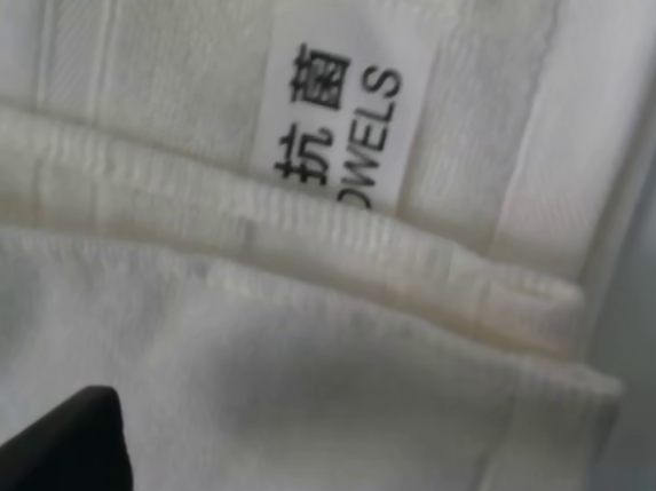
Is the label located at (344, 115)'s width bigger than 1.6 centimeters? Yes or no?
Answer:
yes
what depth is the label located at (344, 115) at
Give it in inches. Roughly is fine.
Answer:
5 inches
